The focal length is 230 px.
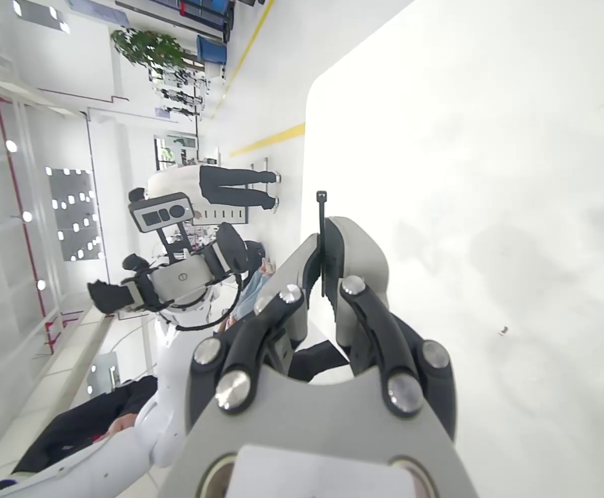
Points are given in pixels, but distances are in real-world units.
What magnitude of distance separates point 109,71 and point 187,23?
2.439 m

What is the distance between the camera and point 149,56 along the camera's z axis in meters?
4.032

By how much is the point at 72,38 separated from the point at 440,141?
23.904 feet

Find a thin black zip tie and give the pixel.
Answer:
(322, 245)

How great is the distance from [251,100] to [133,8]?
91.56 inches

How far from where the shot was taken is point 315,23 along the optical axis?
159.2cm

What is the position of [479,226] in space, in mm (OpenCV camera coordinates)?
(189, -24, 220)

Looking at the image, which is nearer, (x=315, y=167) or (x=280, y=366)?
(x=280, y=366)

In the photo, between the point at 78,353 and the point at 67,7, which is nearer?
the point at 67,7

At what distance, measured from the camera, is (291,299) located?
3.37 inches

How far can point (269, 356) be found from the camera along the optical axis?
0.251 ft

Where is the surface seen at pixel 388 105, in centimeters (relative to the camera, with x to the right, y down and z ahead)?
(13.2, -21.9, 31.3)

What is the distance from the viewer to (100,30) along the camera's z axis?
442.8cm

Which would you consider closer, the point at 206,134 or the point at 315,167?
the point at 315,167

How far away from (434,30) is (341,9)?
5.542ft

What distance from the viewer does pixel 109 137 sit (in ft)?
17.150

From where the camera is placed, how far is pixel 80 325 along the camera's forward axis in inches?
204.84

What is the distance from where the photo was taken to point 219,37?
12.676 ft
